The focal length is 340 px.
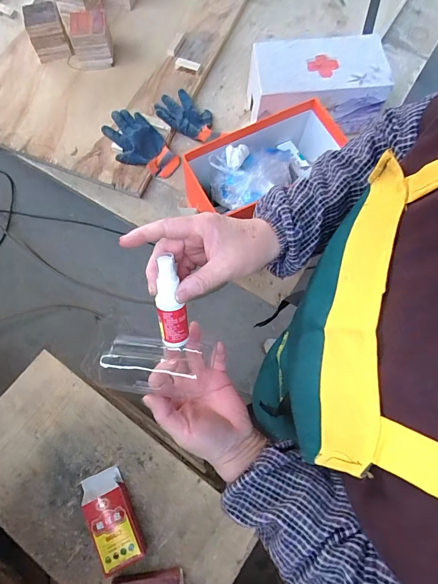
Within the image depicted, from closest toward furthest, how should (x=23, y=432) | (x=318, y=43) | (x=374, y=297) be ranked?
(x=374, y=297), (x=23, y=432), (x=318, y=43)

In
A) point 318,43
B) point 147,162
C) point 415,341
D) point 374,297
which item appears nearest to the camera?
point 415,341

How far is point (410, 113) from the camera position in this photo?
36.3 centimetres

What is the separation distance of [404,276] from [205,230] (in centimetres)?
16.9

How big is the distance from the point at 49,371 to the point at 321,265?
0.664m

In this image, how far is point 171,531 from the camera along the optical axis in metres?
0.651

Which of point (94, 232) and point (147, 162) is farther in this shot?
point (94, 232)

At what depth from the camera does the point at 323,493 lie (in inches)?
12.82

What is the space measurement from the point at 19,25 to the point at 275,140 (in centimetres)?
90.2

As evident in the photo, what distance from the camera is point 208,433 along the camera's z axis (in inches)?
13.29

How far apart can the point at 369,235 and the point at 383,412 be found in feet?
0.436

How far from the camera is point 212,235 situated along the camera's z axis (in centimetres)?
32.0

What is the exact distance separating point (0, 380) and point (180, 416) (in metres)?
1.245

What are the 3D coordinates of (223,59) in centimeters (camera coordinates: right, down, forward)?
(1.1, -67.4, 99.2)

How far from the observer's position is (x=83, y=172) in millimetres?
793

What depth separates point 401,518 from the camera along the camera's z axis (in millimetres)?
195

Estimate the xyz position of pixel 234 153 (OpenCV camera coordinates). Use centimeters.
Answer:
(2.9, -25.8, 63.7)

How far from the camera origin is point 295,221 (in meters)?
0.343

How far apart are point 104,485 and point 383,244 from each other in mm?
688

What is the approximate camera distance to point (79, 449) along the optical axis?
0.698 m

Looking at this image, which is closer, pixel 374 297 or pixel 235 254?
pixel 374 297

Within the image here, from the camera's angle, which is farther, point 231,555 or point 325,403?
point 231,555

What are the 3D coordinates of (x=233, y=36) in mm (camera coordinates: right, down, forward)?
(44, -791, 1061)
